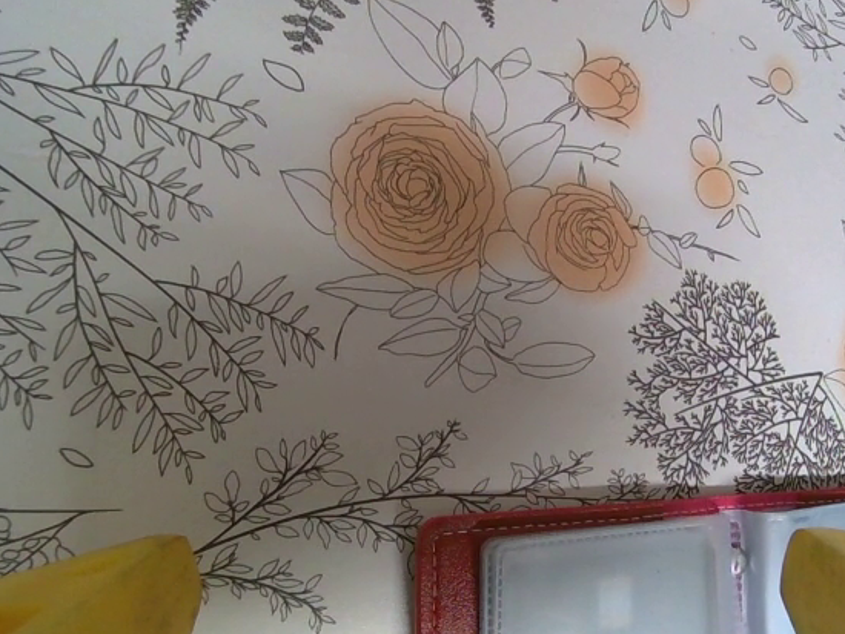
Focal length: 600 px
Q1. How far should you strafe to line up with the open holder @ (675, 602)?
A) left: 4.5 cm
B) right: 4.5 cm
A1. B) right: 4.5 cm

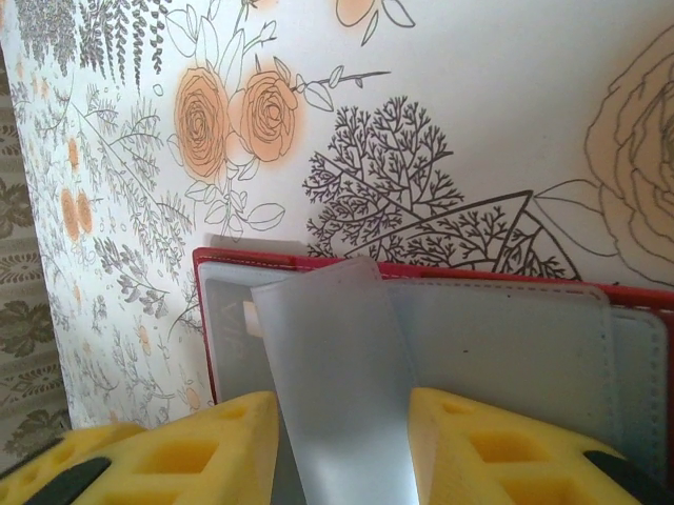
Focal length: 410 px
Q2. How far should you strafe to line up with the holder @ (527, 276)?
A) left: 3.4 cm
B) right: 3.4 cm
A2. B) right: 3.4 cm

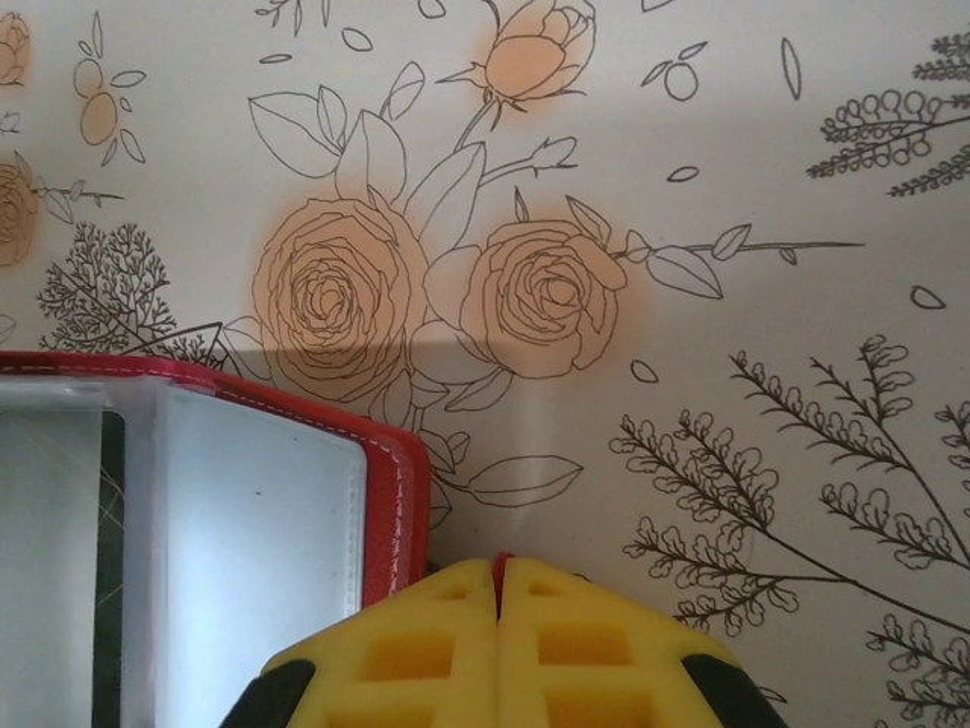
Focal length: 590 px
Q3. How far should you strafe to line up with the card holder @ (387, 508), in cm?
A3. left: 1.7 cm

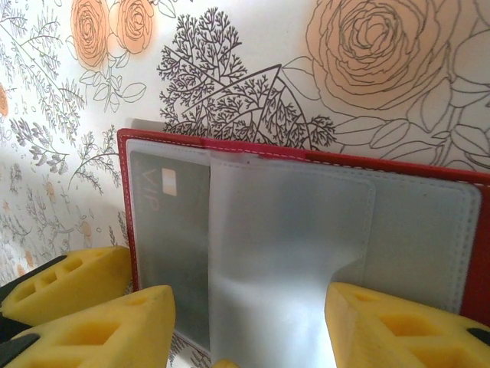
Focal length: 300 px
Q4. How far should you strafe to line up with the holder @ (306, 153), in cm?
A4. right: 1.7 cm

